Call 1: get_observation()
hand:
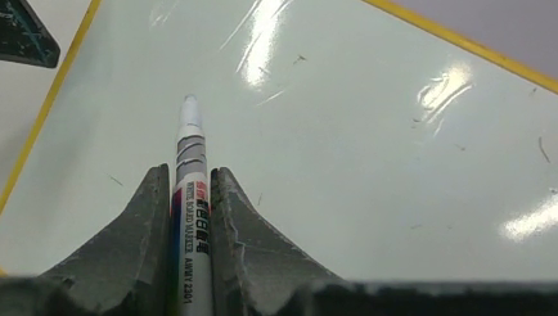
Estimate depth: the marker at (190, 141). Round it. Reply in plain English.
The camera is 17 cm from the marker at (190, 141).
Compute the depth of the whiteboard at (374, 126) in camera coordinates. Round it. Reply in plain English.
It's about 31 cm away.
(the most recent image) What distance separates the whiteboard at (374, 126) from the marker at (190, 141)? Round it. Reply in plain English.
Estimated: 16 cm.
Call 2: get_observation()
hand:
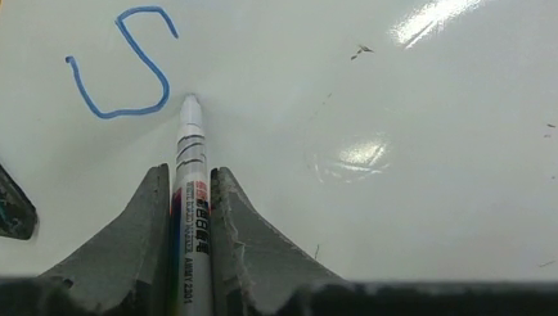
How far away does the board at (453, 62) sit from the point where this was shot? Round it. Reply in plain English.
I'd say 20 cm.
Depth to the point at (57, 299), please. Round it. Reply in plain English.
Looks like 4 cm.
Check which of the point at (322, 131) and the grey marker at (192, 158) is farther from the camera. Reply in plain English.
The point at (322, 131) is the more distant one.
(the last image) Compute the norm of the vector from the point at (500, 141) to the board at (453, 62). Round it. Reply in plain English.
approx 4 cm
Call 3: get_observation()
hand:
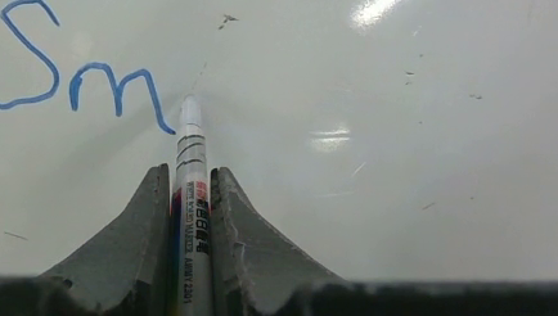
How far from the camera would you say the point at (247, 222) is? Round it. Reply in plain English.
About 10 cm from the camera.
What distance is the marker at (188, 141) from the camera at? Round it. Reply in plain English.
Somewhere near 16 cm.
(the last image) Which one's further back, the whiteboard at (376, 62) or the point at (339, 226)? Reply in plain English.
The point at (339, 226) is further away.
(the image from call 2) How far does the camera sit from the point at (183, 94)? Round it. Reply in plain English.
Estimated at 21 cm.
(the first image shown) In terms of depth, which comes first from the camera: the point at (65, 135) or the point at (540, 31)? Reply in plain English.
The point at (65, 135) is the nearer one.
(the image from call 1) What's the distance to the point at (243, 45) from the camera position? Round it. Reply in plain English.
Looks like 32 cm.
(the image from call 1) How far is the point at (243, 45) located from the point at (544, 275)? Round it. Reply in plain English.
They're about 20 cm apart.
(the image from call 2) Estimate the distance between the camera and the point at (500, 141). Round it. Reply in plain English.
The depth is 22 cm.
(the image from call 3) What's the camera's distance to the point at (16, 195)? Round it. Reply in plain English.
Estimated at 23 cm.
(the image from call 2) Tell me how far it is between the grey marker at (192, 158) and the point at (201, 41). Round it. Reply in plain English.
Estimated: 6 cm.
